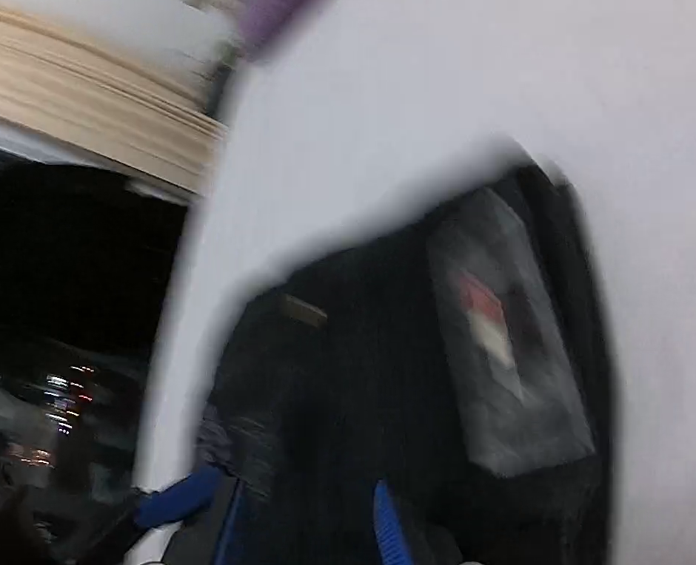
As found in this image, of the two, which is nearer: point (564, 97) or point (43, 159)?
point (564, 97)

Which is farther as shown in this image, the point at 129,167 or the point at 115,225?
the point at 129,167

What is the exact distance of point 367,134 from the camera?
0.40 metres

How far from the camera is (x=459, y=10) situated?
1.243 feet

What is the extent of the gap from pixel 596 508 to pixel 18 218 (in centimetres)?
142.6

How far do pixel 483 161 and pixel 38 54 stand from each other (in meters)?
2.26

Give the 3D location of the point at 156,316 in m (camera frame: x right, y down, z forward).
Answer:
(-0.555, 0.086, 1.253)

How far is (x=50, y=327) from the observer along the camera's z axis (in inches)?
44.36

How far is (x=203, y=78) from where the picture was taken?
212.5cm

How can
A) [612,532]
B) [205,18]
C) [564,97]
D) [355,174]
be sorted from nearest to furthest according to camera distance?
[612,532] < [564,97] < [355,174] < [205,18]

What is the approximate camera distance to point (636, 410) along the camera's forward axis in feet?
0.47

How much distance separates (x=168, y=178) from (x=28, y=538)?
185.9cm

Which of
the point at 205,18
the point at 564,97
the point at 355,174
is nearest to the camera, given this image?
the point at 564,97

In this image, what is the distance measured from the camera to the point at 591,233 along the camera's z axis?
0.19m

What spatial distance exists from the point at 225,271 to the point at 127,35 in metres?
2.30

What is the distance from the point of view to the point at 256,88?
0.84 m

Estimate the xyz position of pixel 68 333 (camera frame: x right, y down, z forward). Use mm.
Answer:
(-808, 116, 1151)

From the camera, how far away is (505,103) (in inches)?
10.90

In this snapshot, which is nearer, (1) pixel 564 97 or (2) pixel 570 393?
(2) pixel 570 393

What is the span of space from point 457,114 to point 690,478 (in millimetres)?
272

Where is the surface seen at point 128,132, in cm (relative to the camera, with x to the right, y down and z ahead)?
(-91.2, -68.7, 174.4)

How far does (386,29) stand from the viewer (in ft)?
1.60

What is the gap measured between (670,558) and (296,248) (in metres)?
0.36
